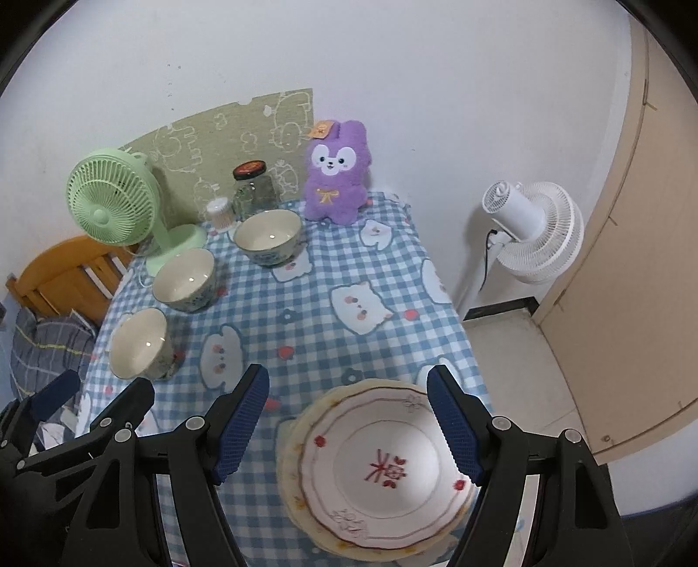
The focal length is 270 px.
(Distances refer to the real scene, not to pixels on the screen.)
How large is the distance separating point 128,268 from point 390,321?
648 millimetres

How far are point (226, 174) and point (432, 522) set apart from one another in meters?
0.71

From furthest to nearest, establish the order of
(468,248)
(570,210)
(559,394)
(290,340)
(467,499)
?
(559,394)
(468,248)
(570,210)
(290,340)
(467,499)

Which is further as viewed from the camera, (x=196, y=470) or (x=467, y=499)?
(x=467, y=499)

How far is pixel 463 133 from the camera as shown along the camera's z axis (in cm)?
52.5

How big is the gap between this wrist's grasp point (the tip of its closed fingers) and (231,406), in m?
0.06

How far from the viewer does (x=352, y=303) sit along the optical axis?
0.42 metres

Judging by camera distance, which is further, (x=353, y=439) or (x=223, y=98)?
(x=223, y=98)

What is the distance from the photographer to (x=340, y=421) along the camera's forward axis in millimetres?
264

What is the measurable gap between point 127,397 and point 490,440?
0.500ft

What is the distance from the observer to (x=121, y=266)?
62.2 cm

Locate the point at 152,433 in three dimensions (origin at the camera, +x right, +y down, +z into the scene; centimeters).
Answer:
(-28.8, 19.8, 28.3)

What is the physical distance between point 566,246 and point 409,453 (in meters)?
0.55

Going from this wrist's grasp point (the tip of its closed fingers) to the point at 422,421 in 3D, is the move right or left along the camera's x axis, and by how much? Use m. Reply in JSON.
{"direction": "right", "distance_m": 0.080}

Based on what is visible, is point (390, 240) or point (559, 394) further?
point (559, 394)

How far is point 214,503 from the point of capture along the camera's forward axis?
0.153 ft

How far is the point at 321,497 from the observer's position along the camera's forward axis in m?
0.21

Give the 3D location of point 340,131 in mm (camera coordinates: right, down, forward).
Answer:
(-13, -339, 466)

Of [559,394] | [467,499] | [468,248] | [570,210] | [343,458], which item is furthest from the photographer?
[559,394]

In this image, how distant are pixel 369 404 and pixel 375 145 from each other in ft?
1.75

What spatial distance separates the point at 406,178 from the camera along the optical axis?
0.61 meters

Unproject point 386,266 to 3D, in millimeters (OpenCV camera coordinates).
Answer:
(69, -59, 469)

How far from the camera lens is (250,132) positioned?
466 mm

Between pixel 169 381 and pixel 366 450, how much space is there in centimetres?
31.1

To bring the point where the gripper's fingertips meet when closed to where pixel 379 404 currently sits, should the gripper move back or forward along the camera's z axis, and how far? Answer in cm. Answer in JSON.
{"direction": "forward", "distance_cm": 14.4}

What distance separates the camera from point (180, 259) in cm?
42.0

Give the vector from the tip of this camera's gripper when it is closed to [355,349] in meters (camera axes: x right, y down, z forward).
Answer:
(0.011, 0.032, 0.238)
